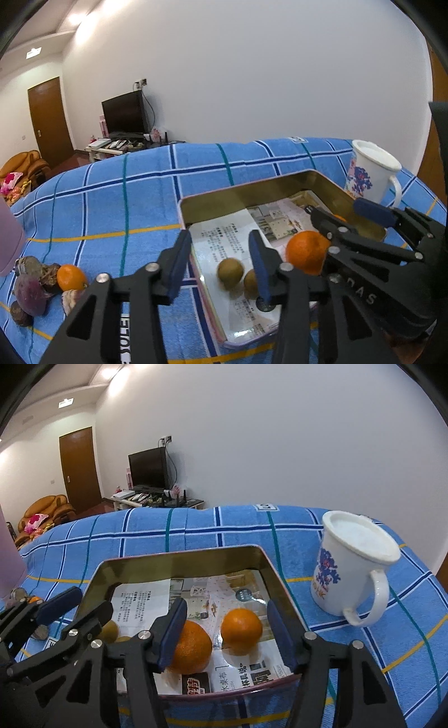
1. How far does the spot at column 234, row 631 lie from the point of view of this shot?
It's 0.127 metres away.
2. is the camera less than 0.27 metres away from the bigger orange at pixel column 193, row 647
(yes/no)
Yes.
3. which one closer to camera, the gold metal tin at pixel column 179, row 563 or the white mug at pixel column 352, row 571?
the white mug
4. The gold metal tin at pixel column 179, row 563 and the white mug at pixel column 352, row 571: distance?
Roughly 0.186 metres in a straight line.
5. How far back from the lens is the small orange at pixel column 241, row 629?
0.127 metres or so.
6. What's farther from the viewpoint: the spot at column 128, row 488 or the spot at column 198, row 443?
The spot at column 128, row 488 is further.
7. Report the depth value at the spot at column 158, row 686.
I'd estimate 0.107 metres.
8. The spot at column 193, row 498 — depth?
I'd say 1.551 metres.
